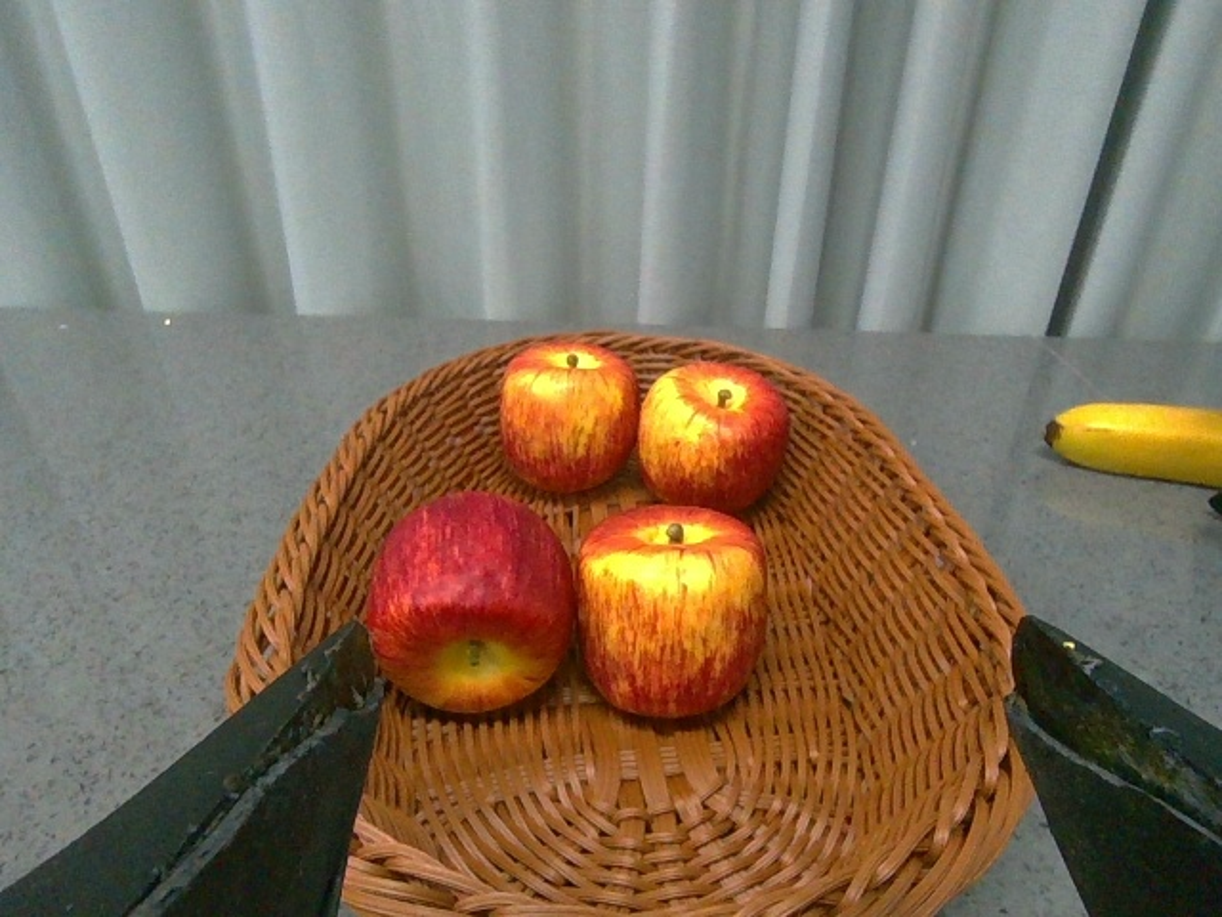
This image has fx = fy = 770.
<question>Someone faces the lens and wants the red apple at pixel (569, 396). Starting from the banana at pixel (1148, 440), which way should they reach, their left or right?</question>
<answer>right</answer>
<question>Sweeping the gripper from the image's right edge toward its left edge, which object does it meet first, the red apple or the banana?</question>
<answer>the banana</answer>
